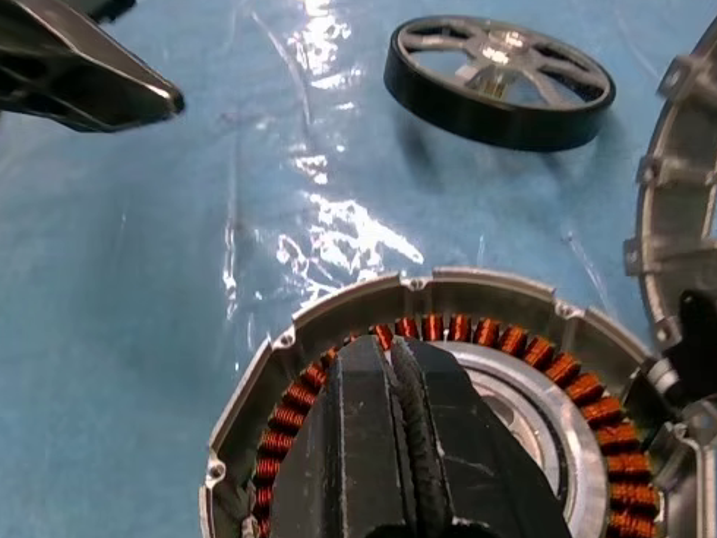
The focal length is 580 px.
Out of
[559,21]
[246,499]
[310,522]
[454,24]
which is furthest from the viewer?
[559,21]

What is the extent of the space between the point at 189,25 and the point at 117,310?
20.6cm

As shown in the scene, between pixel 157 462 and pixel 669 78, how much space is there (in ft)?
0.493

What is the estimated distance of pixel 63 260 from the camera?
209mm

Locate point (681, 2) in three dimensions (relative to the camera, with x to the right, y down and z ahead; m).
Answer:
(0.147, -0.122, 0.277)

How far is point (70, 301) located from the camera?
0.194 metres

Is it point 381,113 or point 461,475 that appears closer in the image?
point 461,475

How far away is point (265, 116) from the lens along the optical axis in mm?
254

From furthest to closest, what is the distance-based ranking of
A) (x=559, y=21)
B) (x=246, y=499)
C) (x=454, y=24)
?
1. (x=559, y=21)
2. (x=454, y=24)
3. (x=246, y=499)

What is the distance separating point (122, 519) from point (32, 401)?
0.176 feet

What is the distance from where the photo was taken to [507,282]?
133 millimetres

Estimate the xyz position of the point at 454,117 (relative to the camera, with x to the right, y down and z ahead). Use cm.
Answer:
(3.1, -4.8, 19.0)

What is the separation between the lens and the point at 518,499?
6.1 centimetres

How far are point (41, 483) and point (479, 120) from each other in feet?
0.556

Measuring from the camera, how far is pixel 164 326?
0.597 feet

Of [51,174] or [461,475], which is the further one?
[51,174]

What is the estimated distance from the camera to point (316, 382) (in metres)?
0.132

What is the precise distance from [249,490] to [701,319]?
0.095 meters

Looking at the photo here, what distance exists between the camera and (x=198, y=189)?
0.227m

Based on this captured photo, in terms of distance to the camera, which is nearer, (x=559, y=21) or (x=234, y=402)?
(x=234, y=402)

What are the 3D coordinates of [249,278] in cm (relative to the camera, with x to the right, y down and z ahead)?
(-3.7, 0.3, 19.2)

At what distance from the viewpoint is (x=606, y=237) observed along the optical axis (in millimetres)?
188

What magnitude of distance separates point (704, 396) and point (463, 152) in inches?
5.24
